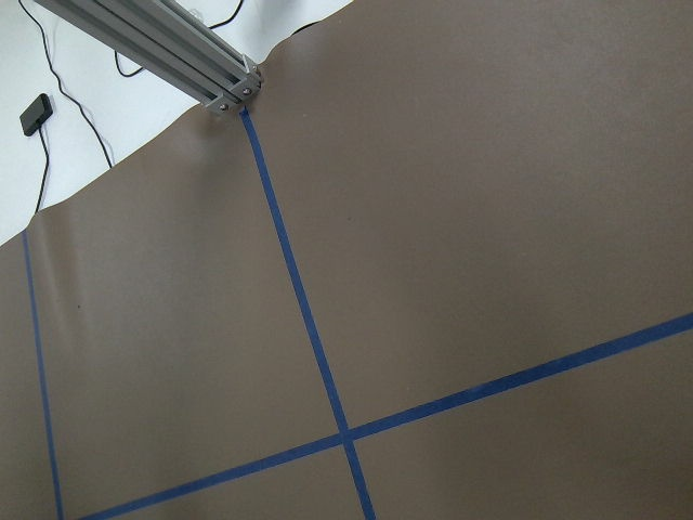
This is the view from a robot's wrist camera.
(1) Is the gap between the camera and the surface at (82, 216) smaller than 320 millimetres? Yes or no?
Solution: no
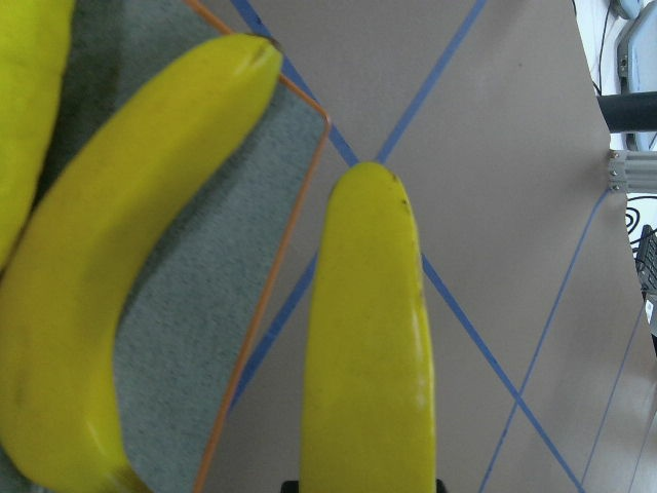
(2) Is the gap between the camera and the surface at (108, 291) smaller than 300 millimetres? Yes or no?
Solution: yes
